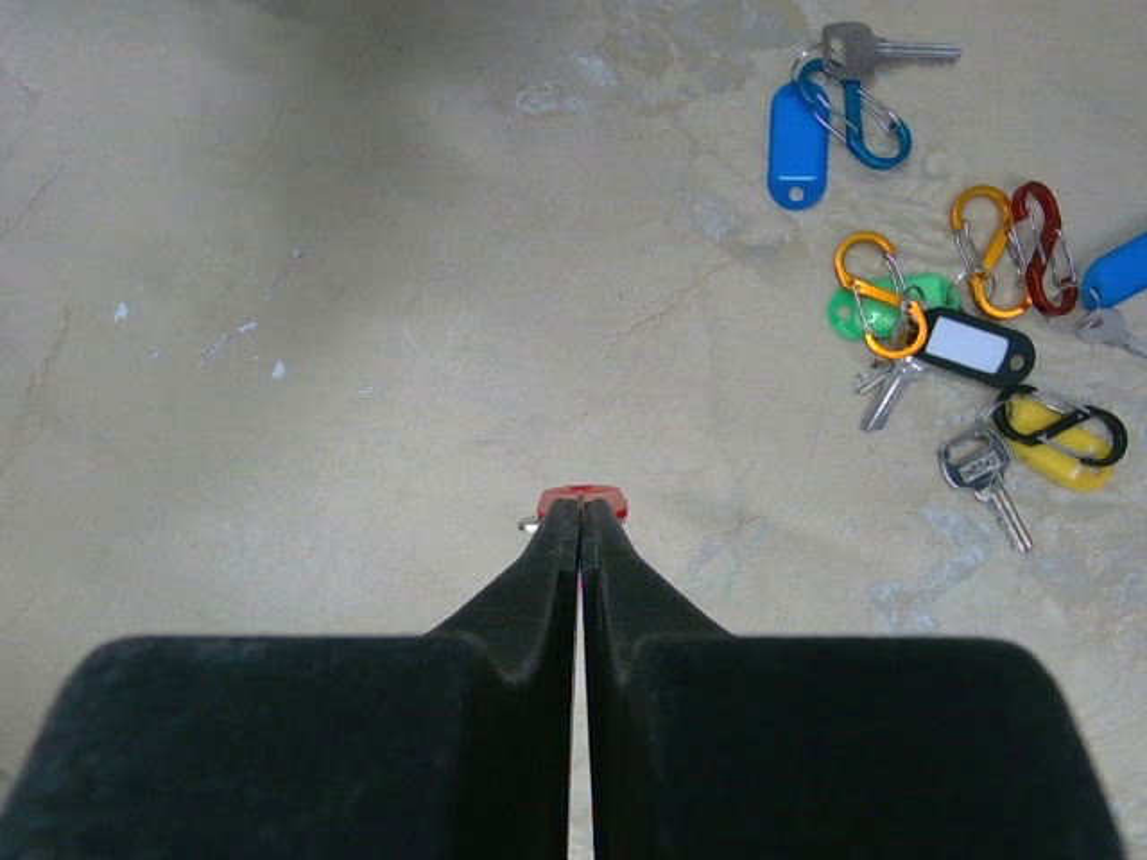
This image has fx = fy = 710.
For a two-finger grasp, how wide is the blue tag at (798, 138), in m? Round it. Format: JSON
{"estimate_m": 0.02}
